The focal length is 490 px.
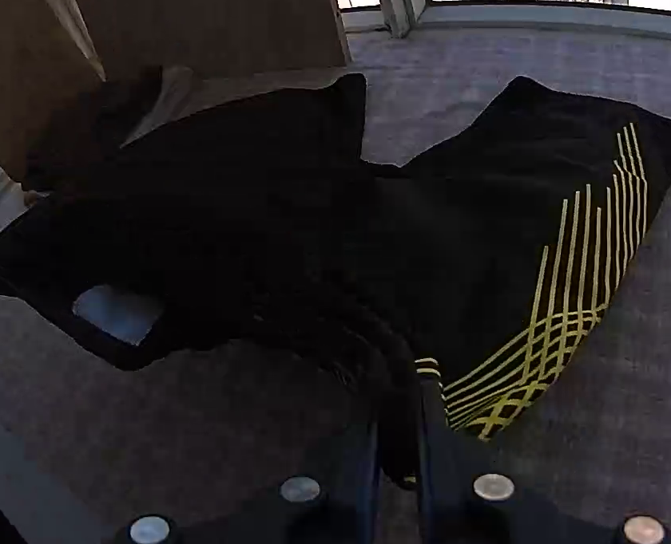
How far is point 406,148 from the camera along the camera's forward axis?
0.45 metres

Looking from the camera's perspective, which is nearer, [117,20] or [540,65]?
[540,65]

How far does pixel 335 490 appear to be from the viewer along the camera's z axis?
8.0 cm

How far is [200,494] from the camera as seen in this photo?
0.975 ft

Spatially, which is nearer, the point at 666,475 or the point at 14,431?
the point at 666,475

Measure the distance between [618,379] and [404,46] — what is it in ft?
1.63

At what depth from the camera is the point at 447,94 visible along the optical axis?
49.0 centimetres

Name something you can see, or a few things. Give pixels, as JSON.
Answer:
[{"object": "pale label", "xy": [116, 313]}]

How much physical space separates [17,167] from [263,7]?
21.01 inches

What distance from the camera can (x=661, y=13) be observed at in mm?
464

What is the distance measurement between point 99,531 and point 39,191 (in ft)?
1.64

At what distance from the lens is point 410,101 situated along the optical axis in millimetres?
501

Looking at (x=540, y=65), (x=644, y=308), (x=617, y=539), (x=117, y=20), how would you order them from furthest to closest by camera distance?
(x=117, y=20), (x=540, y=65), (x=644, y=308), (x=617, y=539)

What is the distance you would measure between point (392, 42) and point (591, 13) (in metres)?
0.27

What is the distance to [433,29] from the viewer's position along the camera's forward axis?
600 millimetres

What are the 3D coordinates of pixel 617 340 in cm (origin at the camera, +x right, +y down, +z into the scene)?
(17.4, 4.3, 27.0)

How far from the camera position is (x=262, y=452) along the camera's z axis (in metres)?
0.30

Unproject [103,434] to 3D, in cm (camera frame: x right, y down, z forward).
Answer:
(-19.1, 12.9, 35.3)
